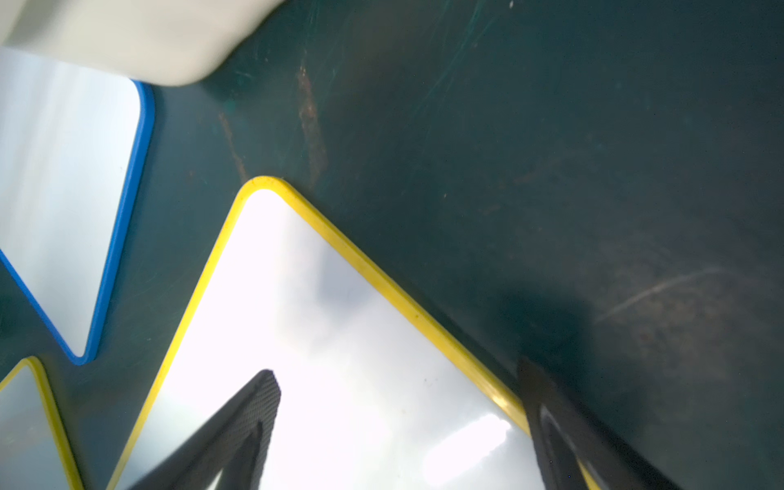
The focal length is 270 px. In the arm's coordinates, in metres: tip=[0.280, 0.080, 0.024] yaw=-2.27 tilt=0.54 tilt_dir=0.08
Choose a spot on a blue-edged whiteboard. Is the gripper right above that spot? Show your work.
Blue-edged whiteboard: pixel (74, 113)
Spot straight below the gripper: (411, 360)
Offset right in the image ≈ -0.256 m
Offset up in the image ≈ 0.118 m
Image right, in the arm's axes = (cos(yaw), sin(yaw)) = (cos(-2.27), sin(-2.27)) = (-0.644, -0.765)
Image up, in the arm's axes = (-sin(yaw), cos(yaw)) = (0.765, -0.644)
Move = offset right × image right + offset up × image up = -0.256 × (-0.644, -0.765) + 0.118 × (0.765, -0.644) = (0.255, 0.120) m
Goal = tip + move = (0.280, 0.080) + (0.255, 0.120) = (0.535, 0.200) m
Distance to move = √(0.255² + 0.120²) = 0.282 m
Lined up (within 0.02 m)? 0.282 ≥ 0.02, so no
